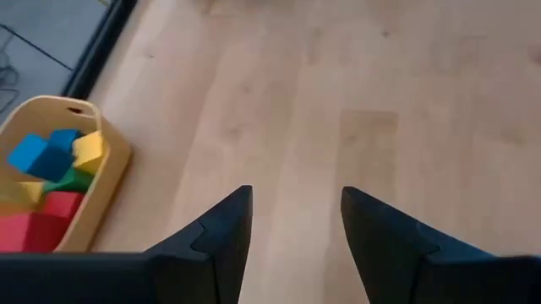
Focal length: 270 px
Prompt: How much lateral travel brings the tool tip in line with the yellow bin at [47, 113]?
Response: 22.9 cm left

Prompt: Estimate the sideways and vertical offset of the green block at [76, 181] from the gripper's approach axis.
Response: 18.9 cm left, 5.2 cm down

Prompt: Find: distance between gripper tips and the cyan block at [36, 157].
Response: ~23.2 cm

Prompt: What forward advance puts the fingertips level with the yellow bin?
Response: ~16.3 cm

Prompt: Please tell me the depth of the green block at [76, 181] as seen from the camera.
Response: ~24.6 cm

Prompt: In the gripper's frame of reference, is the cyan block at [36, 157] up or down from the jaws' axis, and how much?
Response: 2.2 cm down

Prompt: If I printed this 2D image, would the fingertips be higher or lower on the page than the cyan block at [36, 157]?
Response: lower

